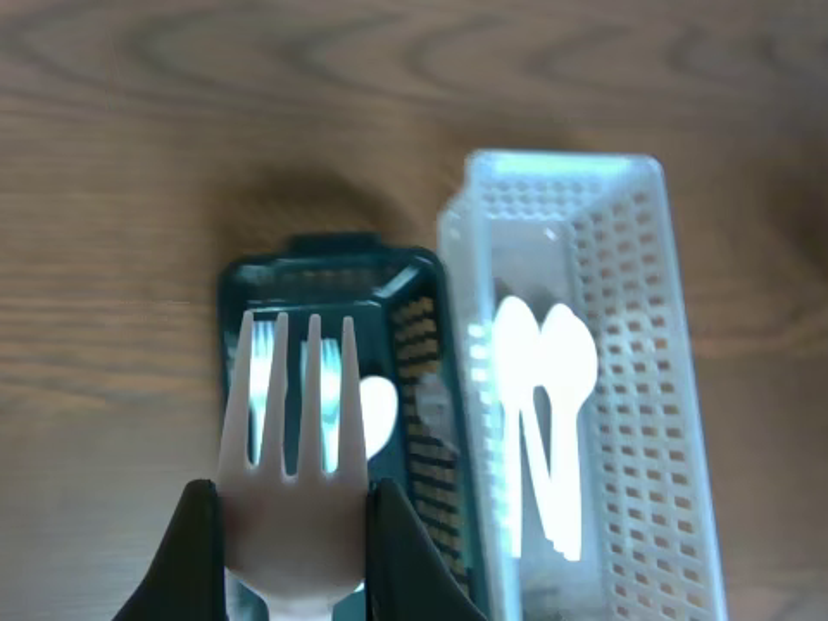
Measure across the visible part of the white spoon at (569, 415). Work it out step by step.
True size ≈ 17.5 cm
Edge pixels: (569, 307), (569, 559)
Size in the image = 559 - 307 = 252 px
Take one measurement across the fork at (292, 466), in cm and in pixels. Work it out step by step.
True size ≈ 2.3 cm
Edge pixels: (219, 466), (366, 466)
Size in the image = 366 - 219 = 147 px
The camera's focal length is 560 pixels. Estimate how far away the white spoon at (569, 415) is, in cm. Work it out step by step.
Distance from the camera = focal length * true size / size in the image = 560 * 17.5 / 252 = 38.9 cm
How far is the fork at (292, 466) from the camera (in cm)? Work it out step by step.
Distance from the camera = focal length * true size / size in the image = 560 * 2.3 / 147 = 8.8 cm
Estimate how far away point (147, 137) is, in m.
0.380
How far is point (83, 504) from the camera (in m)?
0.340
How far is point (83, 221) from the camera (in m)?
0.365
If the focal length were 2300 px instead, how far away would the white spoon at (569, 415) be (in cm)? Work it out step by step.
Distance from the camera = focal length * true size / size in the image = 2300 * 17.5 / 252 = 159.7 cm
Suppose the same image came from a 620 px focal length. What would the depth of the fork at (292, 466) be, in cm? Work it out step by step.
Distance from the camera = focal length * true size / size in the image = 620 * 2.3 / 147 = 9.7 cm
